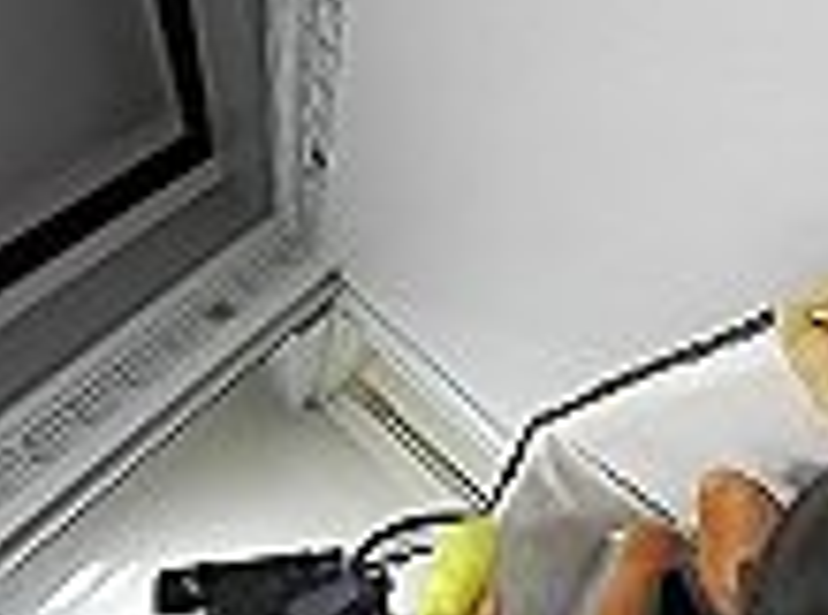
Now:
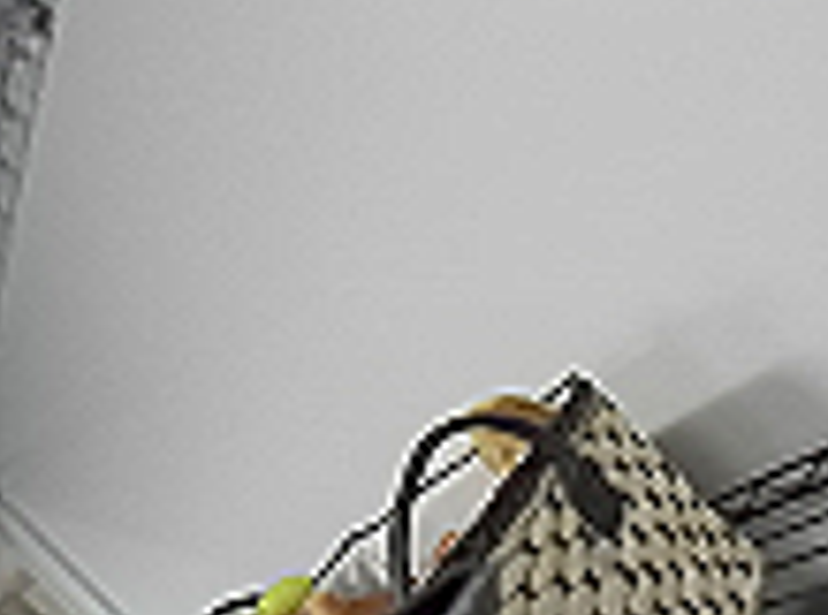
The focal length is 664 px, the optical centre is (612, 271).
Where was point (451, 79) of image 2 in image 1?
out of view
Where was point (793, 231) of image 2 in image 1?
out of view
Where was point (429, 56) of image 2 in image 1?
out of view
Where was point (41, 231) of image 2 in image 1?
[372, 14]
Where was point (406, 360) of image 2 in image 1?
[812, 82]
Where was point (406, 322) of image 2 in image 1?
[823, 27]
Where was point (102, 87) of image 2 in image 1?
out of view
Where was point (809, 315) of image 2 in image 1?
out of view
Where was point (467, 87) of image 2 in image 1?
out of view
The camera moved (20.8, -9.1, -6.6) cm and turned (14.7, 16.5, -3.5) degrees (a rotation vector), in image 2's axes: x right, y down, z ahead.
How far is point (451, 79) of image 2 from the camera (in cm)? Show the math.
Match in image 1: out of view, so can't triangulate
Estimated depth ≈ 47.3 cm
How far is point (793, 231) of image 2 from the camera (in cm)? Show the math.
Match in image 1: out of view, so can't triangulate
Estimated depth ≈ 41.7 cm
